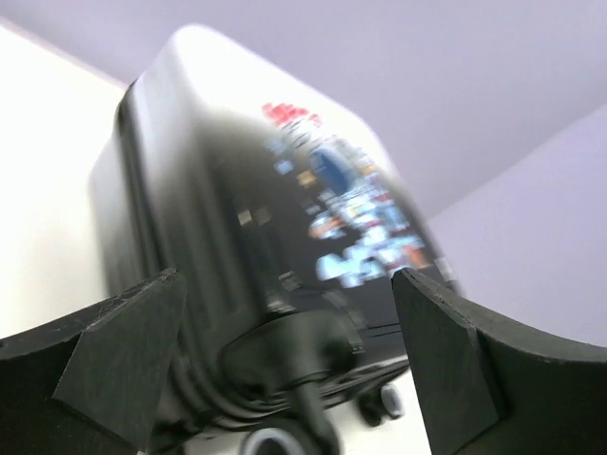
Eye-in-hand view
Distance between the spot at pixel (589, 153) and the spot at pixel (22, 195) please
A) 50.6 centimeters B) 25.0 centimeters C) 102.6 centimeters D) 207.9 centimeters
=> C
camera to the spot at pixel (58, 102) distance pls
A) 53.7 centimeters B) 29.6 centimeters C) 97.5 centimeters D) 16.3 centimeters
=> A
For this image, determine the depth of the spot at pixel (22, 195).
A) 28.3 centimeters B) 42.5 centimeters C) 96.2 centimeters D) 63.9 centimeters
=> B
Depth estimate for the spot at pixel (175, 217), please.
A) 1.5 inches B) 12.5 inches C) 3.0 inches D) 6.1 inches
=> B
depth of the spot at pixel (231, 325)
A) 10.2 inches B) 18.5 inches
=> A
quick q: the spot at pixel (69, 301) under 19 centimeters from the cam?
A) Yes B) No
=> B
